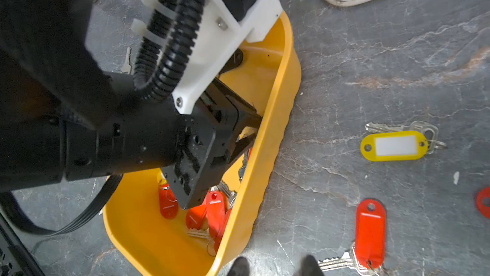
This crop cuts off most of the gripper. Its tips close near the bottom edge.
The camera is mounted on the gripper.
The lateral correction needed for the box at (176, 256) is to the left.
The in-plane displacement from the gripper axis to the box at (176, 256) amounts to 3.9 inches to the left and 4.3 inches down.
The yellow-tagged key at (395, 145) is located 5.4 inches from the end effector's fingertips.
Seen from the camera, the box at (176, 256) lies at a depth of 8.6 inches.
